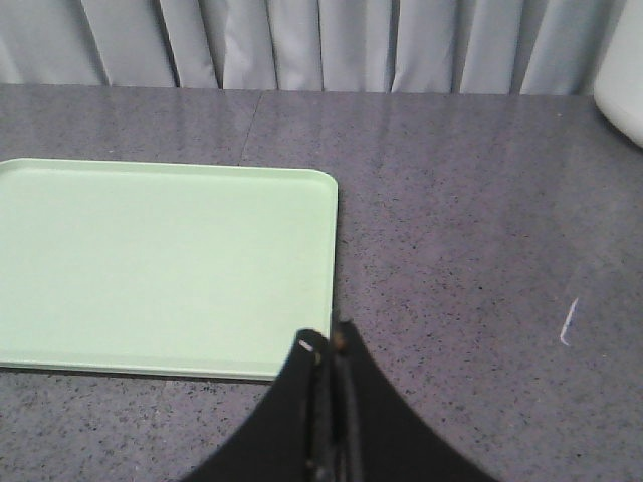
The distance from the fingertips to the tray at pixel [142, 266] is 13.7 inches.
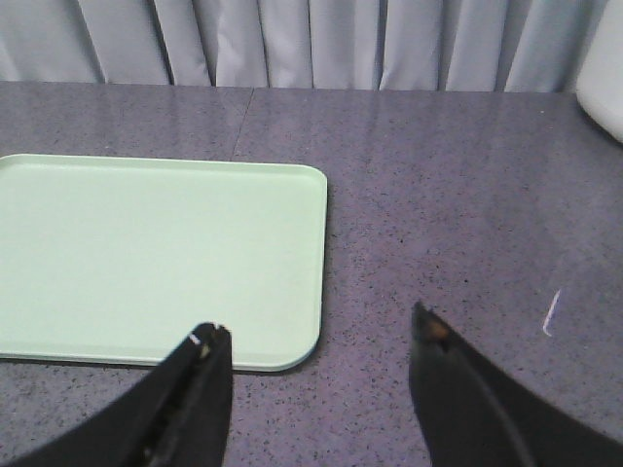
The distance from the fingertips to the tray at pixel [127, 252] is 14.1 inches.
